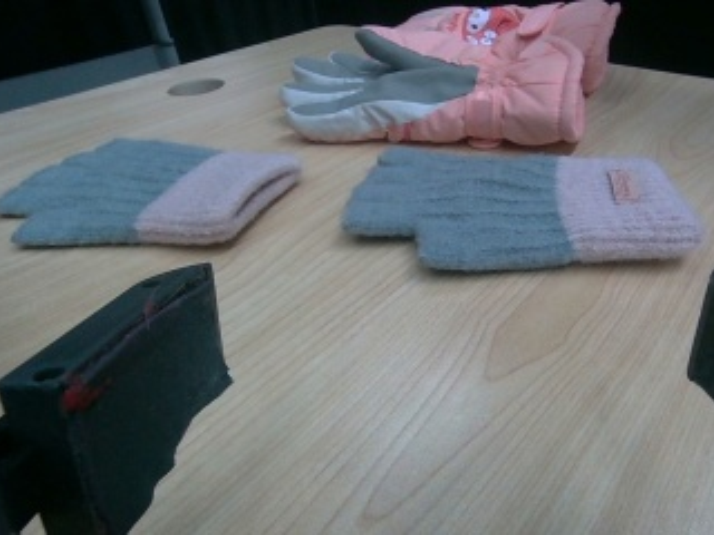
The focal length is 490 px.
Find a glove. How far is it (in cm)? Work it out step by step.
Position in the image: (137, 192)
Opposite edges: (5, 194), (286, 191)
Span in pixels = sqrt((286 - 5)^2 + (194 - 191)^2) = 281 px
True span: about 15.8 cm
Depth = focal length * true span / span in pixels = 490 * 15.8 / 281 = 27.6 cm
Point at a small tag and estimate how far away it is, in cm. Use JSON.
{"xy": [625, 192], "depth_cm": 22.4}
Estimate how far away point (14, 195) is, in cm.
26.7
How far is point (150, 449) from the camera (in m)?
0.069
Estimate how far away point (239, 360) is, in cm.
17.3
